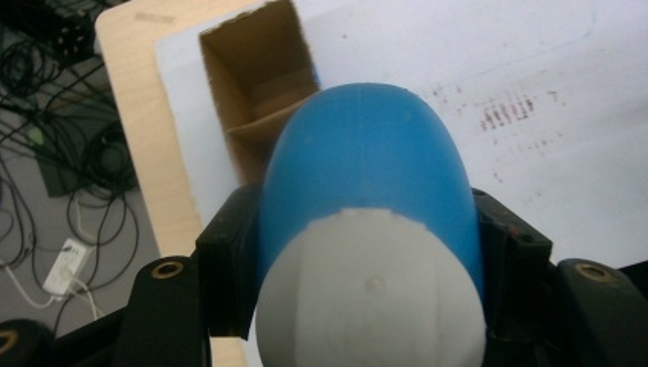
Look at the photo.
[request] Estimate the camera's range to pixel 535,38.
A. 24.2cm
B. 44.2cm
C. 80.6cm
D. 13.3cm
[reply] B. 44.2cm
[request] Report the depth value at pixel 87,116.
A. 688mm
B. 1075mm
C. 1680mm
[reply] B. 1075mm
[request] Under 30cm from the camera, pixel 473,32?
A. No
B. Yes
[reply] A. No
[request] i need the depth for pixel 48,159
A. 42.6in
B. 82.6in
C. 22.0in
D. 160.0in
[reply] A. 42.6in
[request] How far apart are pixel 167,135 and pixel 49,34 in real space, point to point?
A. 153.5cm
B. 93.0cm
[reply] B. 93.0cm
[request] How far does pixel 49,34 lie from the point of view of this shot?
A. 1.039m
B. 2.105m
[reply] A. 1.039m
